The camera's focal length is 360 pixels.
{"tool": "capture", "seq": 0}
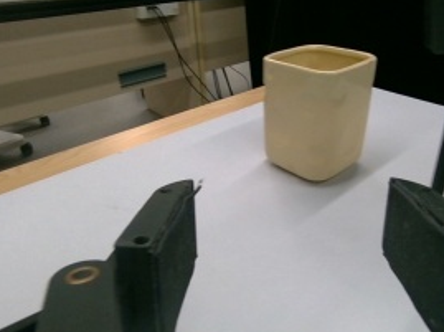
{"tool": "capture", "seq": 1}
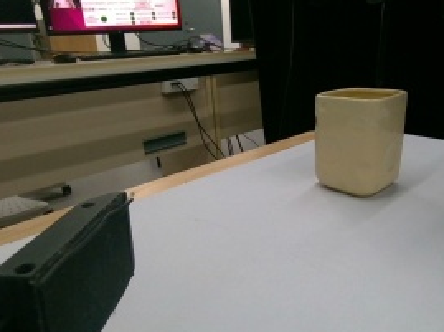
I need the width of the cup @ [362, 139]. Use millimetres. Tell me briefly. Just about 94 mm.
